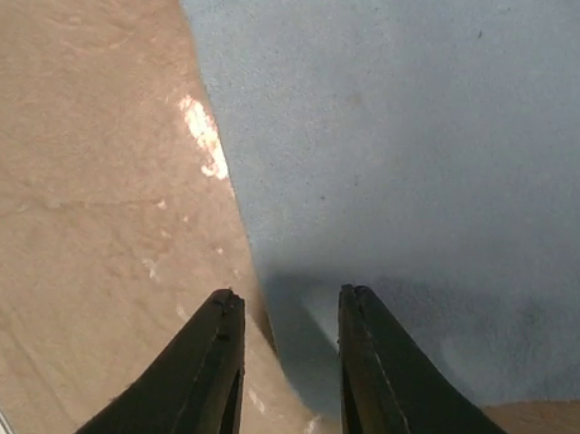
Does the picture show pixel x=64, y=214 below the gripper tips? No.
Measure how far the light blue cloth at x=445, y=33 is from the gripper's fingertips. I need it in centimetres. Around 6.0 cm to the light blue cloth at x=445, y=33.
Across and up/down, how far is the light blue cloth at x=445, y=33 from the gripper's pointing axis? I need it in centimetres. In the gripper's own frame, pointing the fingers straight at the light blue cloth at x=445, y=33 calls for a shift of 2.6 cm right and 5.1 cm up.
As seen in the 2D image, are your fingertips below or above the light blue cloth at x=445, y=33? The fingertips appear below the light blue cloth at x=445, y=33 in the 2D image.
